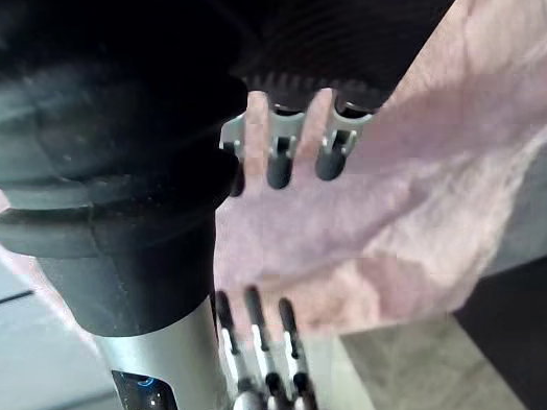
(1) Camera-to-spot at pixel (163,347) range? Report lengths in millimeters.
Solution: 68 mm.
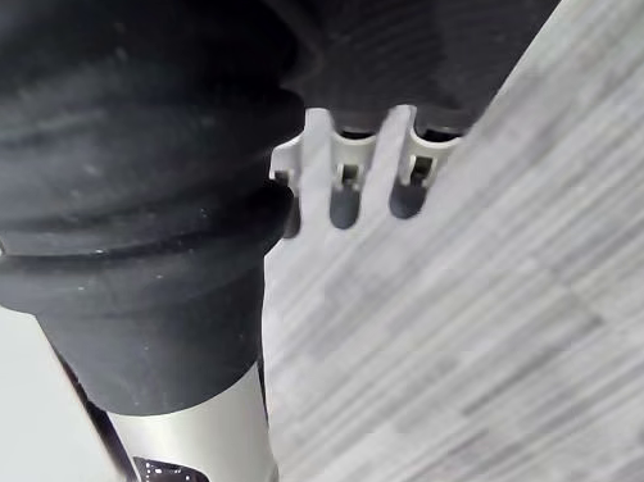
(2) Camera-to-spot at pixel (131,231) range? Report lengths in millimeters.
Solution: 51 mm.
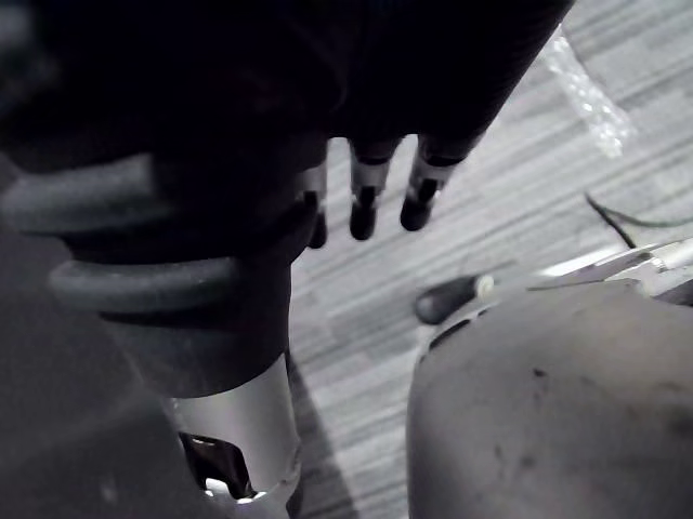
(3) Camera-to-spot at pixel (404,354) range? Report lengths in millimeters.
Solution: 576 mm.
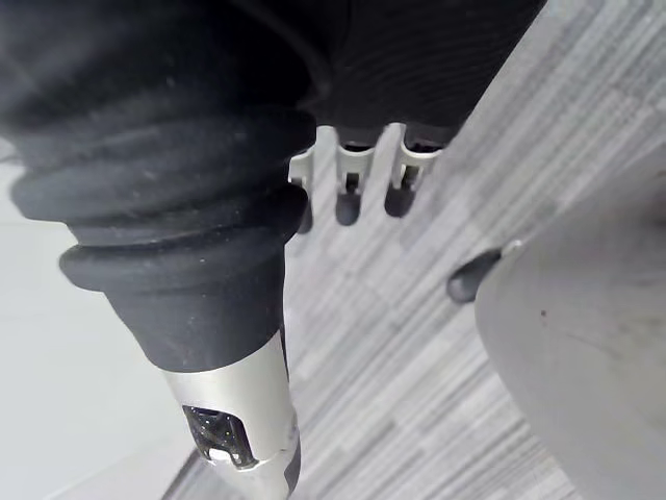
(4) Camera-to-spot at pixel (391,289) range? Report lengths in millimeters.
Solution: 618 mm.
